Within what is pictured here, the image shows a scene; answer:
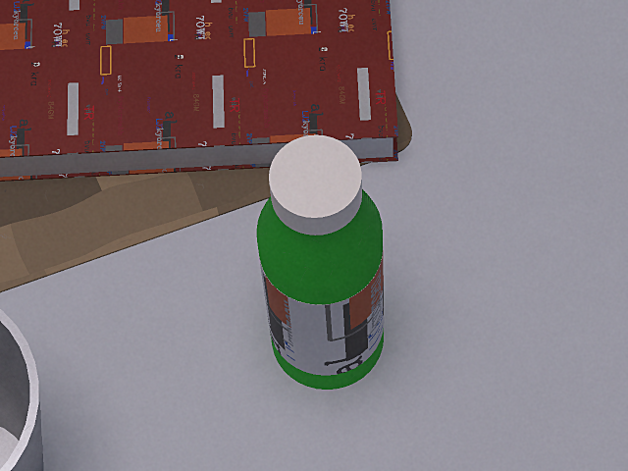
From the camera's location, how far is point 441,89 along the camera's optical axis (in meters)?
0.82

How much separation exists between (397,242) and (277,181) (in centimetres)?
14.7

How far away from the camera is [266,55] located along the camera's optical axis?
31.84 inches

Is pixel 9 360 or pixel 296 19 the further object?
pixel 296 19

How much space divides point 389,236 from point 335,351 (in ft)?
0.25

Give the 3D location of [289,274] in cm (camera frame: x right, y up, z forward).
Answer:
(-0.8, -1.3, 68.4)

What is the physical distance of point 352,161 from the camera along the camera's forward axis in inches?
25.96

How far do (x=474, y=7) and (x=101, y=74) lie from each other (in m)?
0.16

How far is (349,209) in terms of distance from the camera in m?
0.66

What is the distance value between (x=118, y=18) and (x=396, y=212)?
0.14 meters

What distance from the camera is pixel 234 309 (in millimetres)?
786

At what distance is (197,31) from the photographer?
0.81 metres

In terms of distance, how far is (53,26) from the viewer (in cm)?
81.8

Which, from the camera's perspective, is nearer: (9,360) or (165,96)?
(9,360)

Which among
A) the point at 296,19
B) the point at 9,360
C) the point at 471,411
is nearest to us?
the point at 9,360

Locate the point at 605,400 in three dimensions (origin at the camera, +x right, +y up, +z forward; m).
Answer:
(0.110, -0.062, 0.765)

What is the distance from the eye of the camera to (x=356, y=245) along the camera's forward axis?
2.224 ft
